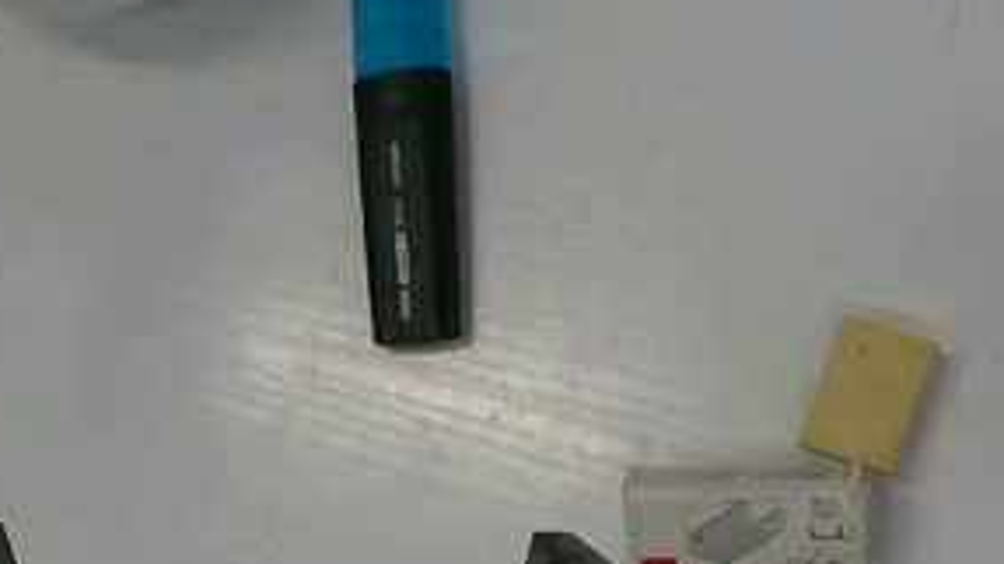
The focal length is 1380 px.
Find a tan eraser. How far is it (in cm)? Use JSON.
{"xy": [879, 373], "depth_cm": 31.3}
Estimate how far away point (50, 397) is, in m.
0.411
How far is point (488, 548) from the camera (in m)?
0.354
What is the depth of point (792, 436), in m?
0.329
